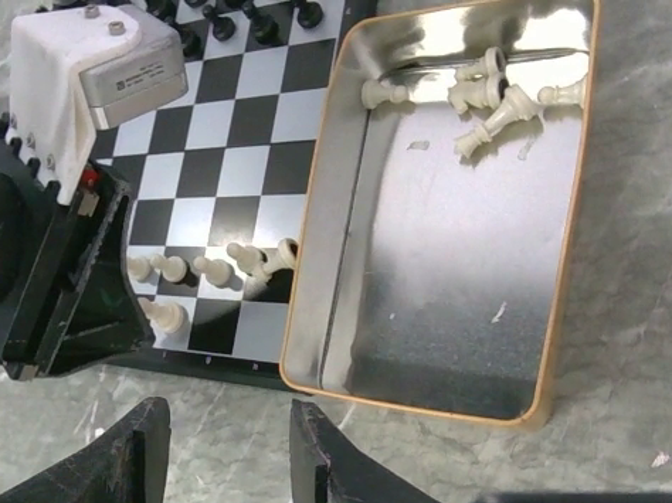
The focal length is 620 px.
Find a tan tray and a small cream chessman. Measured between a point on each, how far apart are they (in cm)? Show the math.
Tan tray: pixel (434, 240), depth ≈ 31.8 cm
Small cream chessman: pixel (518, 109), depth ≈ 29.5 cm
Difference in the image plane ≈ 6.8 cm
Depth difference = 31.8 − 29.5 = 2.3 cm
Distance = √(difference in the image plane² + depth difference²) = √(6.8² + 2.3²) = 7.2 cm
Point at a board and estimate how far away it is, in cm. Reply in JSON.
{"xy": [213, 155], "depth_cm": 38.5}
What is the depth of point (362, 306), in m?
0.331
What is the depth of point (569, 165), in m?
0.291
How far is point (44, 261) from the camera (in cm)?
24.3
